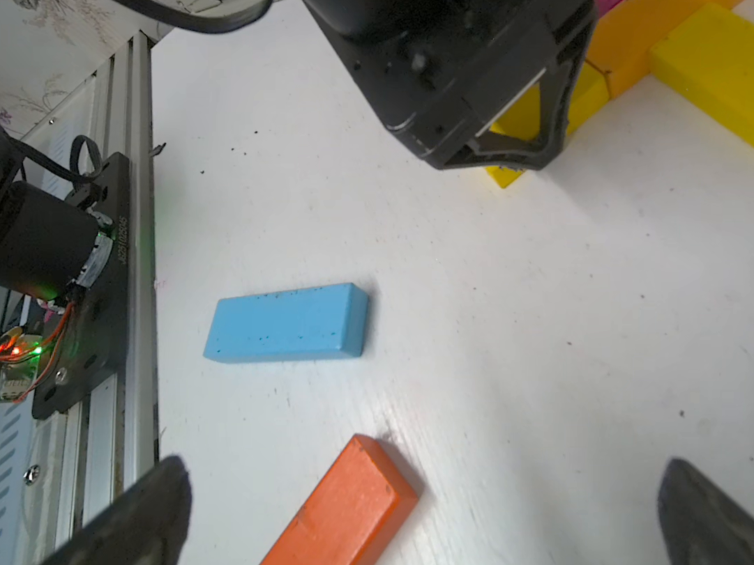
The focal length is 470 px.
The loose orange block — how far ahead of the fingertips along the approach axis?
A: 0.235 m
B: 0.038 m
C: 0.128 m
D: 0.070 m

B

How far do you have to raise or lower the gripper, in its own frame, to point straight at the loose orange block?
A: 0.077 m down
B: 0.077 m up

A

